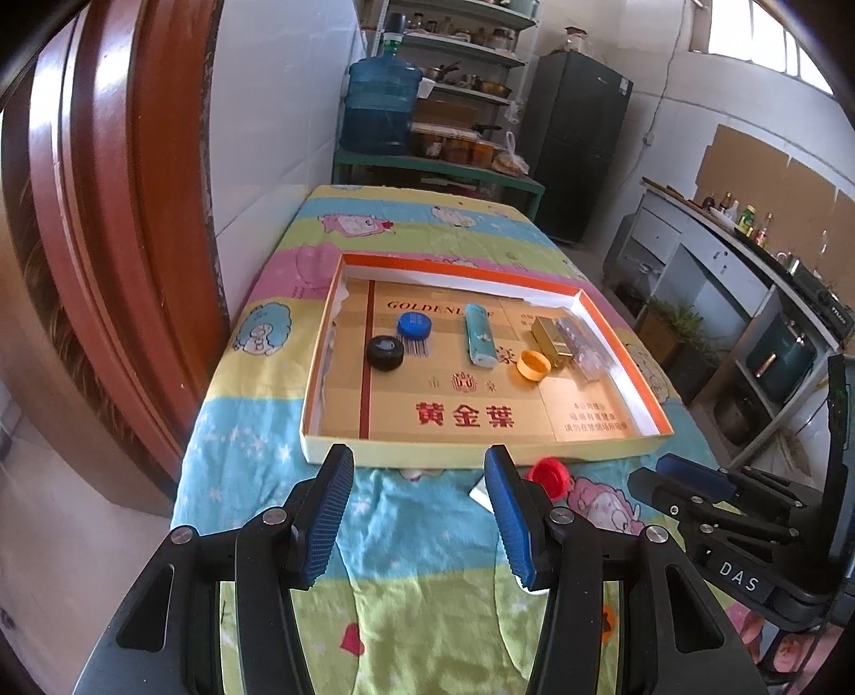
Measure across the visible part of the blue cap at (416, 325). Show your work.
Real size ≈ 3.0 cm
Endpoints: (397, 323), (430, 328)
Apparent size = √((430 − 397)² + (328 − 323)²) = 33 px
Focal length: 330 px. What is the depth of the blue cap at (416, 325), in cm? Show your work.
Depth = focal length × real size / apparent size = 330 × 3.0 / 33 = 30.0 cm
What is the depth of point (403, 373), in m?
0.261
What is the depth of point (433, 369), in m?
0.270
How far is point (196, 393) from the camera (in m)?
0.252
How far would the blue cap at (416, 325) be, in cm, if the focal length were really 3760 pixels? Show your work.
Depth = focal length × real size / apparent size = 3760 × 3.0 / 33 = 341.8 cm
